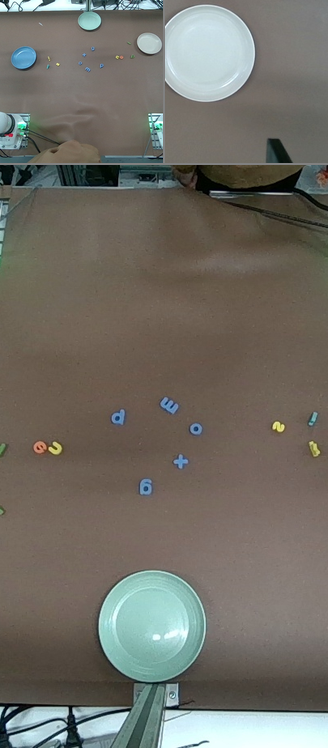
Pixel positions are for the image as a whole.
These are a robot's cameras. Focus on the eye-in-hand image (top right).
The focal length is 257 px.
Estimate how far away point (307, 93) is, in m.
0.56
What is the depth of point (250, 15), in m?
0.53
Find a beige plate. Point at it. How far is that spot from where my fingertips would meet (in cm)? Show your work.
Where the fingertips would meet: at (193, 144), depth ≈ 16.4 cm
Beige plate: at (206, 52), depth ≈ 53.9 cm
Forward = object depth − fingertip depth = 53.9 − 16.4 = 37.5 cm
Right of the fingertips ≈ 0.4 cm
Down from the fingertips ≈ -5.6 cm
Total distance = √(forward² + right² + down²) = √(37.5² + 0.4² + (-5.6)²) = 37.9 cm
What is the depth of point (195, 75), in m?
0.55
